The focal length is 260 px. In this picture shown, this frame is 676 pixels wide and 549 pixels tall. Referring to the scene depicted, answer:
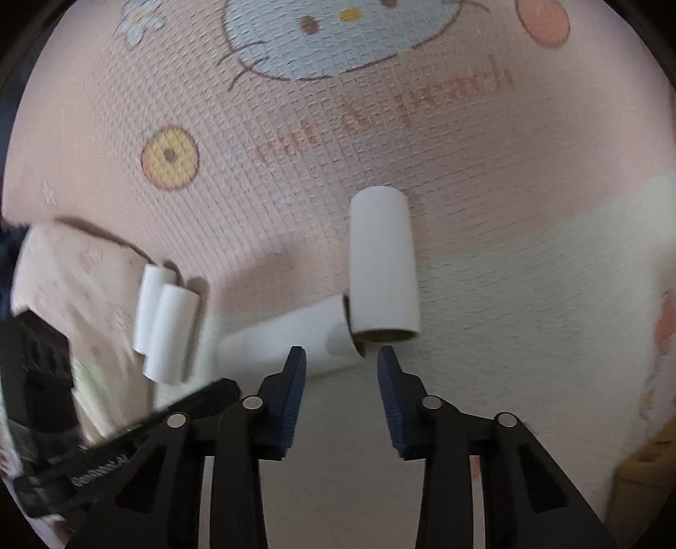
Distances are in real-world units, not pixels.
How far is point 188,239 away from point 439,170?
0.774 feet

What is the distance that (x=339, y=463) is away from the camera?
0.157 m

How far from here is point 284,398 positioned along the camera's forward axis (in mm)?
87

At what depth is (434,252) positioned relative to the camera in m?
0.196

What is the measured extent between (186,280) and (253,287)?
8.3 cm

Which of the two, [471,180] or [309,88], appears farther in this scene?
[471,180]

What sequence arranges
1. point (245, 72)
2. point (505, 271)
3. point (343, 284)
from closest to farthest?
point (245, 72) < point (505, 271) < point (343, 284)

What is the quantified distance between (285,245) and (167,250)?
0.448 ft

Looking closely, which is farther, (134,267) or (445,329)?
(134,267)

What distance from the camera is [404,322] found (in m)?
0.149

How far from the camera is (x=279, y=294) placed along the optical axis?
235 mm

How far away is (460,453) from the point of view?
5.4 centimetres

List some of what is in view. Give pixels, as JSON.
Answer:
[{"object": "crosswise tube", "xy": [287, 342]}, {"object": "upright-pointing tube", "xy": [382, 262]}]

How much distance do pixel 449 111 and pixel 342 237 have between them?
0.139 metres

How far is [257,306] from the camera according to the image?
0.785 feet

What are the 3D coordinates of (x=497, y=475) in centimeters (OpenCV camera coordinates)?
(4.7, 5.5, 4.8)

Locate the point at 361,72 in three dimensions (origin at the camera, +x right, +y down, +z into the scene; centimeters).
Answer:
(1.8, -14.9, 13.8)

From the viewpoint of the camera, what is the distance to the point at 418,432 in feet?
0.228
